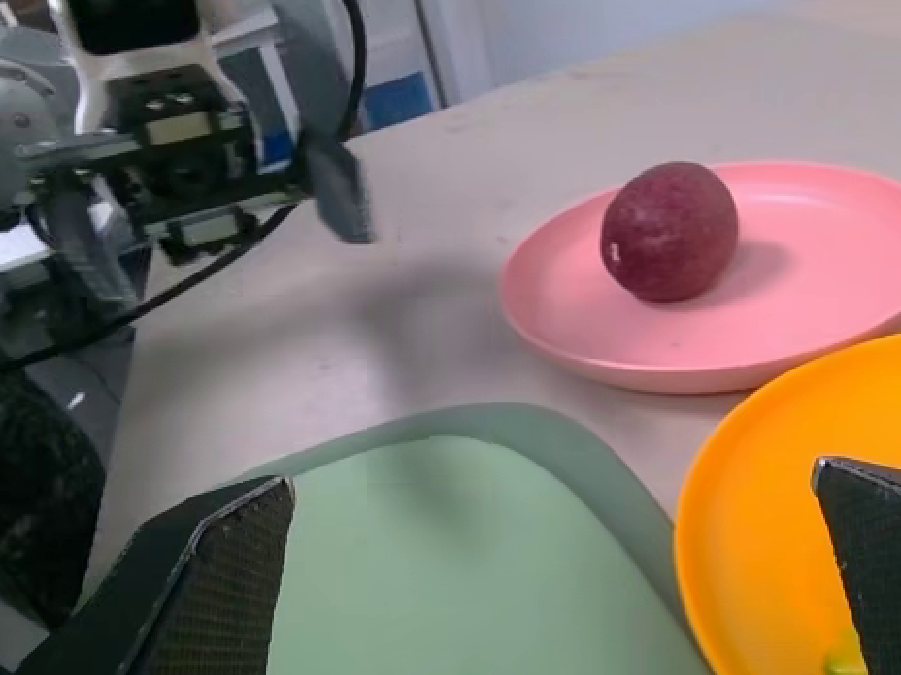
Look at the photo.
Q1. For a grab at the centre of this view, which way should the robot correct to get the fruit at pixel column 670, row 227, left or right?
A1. right

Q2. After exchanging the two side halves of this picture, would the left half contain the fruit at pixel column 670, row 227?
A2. yes

